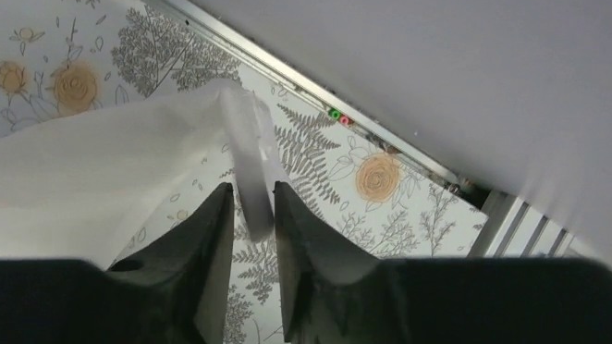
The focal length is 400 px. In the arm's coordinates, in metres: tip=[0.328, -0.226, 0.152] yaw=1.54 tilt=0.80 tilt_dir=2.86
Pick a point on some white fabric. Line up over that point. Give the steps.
White fabric: at (48, 193)
Going straight down, the gripper lands at: (251, 190)
Error right in the picture ≈ -0.106 m
Error up in the picture ≈ -0.026 m
Picture right, in the arm's axes = (cos(yaw), sin(yaw)) = (cos(1.54), sin(1.54)) = (0.031, 1.000)
Picture up, in the arm's axes = (-sin(yaw), cos(yaw)) = (-1.000, 0.031)
Move = error right × picture right + error up × picture up = -0.106 × (0.031, 1.000) + (-0.026) × (-1.000, 0.031) = (0.023, -0.107) m
Target = tip + move = (0.328, -0.226) + (0.023, -0.107) = (0.351, -0.333) m
Distance to move = √(0.023² + (-0.107)²) = 0.109 m
Lined up already (within 0.02 m)? 0.109 ≥ 0.02, so no
